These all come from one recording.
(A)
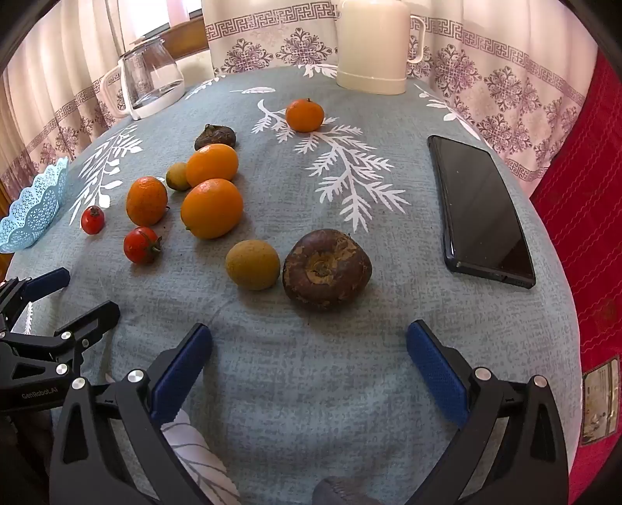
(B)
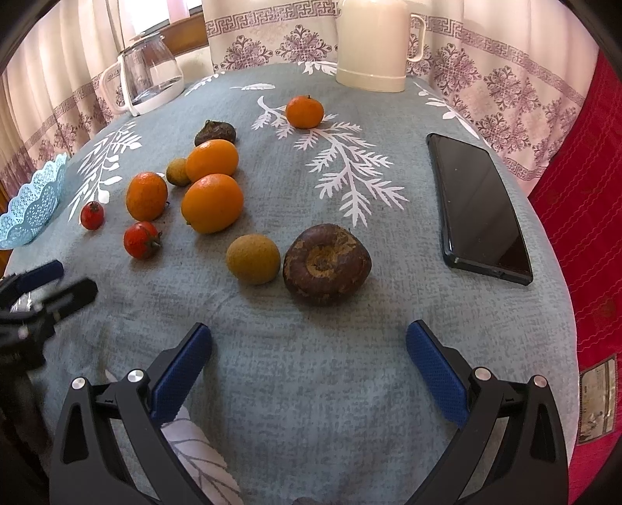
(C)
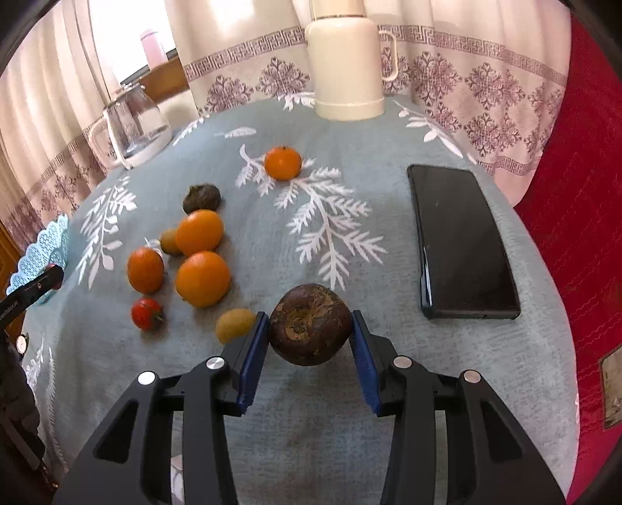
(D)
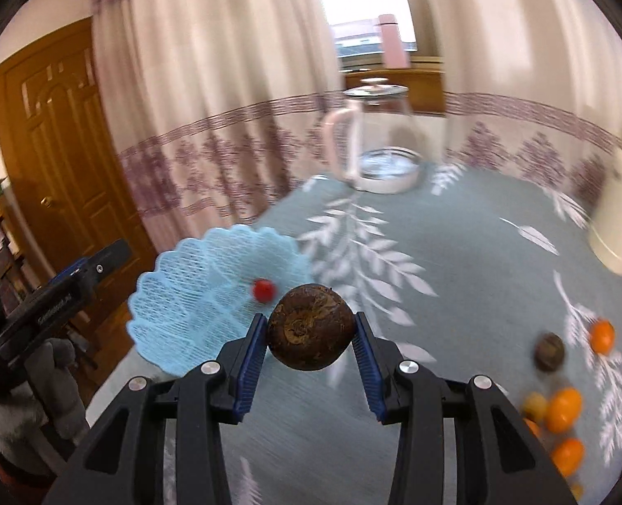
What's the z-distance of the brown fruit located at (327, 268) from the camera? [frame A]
109 mm
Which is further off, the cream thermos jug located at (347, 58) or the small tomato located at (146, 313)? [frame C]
the cream thermos jug
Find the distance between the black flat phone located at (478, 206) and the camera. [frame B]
146 mm
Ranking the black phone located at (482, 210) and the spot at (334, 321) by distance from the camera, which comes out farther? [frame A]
the black phone located at (482, 210)
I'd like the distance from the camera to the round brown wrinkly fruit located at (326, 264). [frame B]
110 mm
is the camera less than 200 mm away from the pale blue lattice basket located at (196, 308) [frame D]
no
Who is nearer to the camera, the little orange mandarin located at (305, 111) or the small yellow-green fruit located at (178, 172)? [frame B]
the small yellow-green fruit
